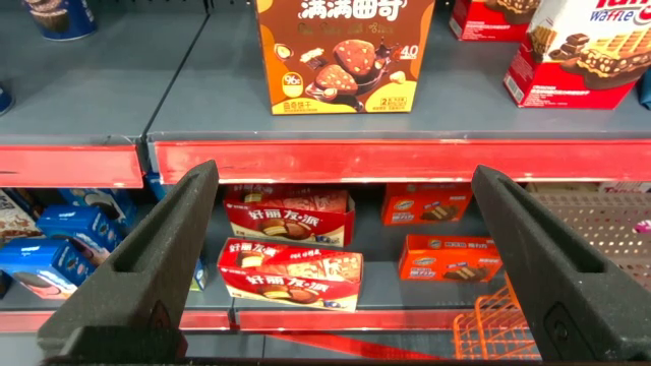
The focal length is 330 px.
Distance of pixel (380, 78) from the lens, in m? About 0.28 m.
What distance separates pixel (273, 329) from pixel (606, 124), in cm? About 55 cm.
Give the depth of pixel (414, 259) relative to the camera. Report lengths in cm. About 57 cm.
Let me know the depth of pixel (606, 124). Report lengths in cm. About 30 cm.
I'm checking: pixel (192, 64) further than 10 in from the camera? Yep.
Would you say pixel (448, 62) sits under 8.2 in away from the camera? Nope.
